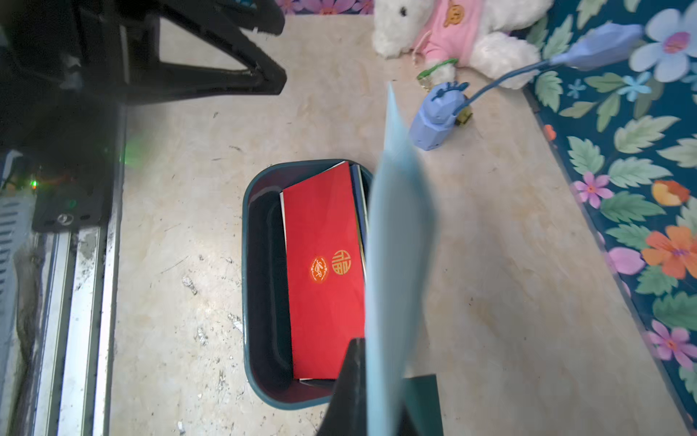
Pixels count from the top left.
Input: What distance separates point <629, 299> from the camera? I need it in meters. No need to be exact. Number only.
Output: 0.40
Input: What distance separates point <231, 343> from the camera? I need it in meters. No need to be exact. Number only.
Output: 0.30
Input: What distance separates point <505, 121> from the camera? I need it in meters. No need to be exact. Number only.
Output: 0.49
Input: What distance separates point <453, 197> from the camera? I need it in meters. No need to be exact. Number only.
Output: 0.41
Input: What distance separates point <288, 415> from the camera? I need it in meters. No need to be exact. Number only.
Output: 0.28
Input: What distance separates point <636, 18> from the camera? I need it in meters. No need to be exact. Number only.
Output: 0.36
